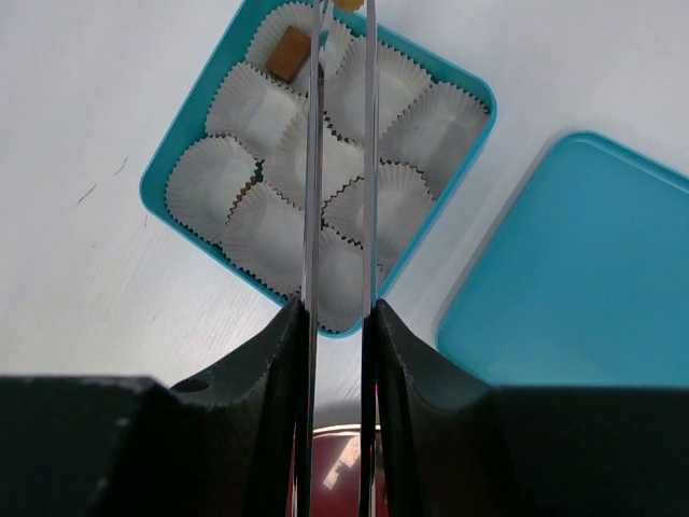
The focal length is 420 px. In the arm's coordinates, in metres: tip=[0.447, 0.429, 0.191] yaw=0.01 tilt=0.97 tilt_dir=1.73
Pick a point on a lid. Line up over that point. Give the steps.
Lid: at (575, 293)
Going straight down, the gripper lands at: (388, 300)
Gap right in the picture: about 0.127 m
Gap up in the picture: about 0.007 m
Picture right, in the arm's axes = (cos(yaw), sin(yaw)) = (cos(0.01), sin(0.01)) = (1.000, 0.010)
Picture up, in the arm's axes = (-sin(yaw), cos(yaw)) = (-0.010, 1.000)
Move = gap right * picture right + gap up * picture up = 0.127 * (1.000, 0.010) + 0.007 * (-0.010, 1.000) = (0.127, 0.008) m
New position = tip + move = (0.447, 0.429) + (0.127, 0.008) = (0.574, 0.437) m
Distance to move = sqrt(0.127^2 + 0.008^2) = 0.127 m
Lined up already (within 0.02 m)? 0.127 >= 0.02, so no
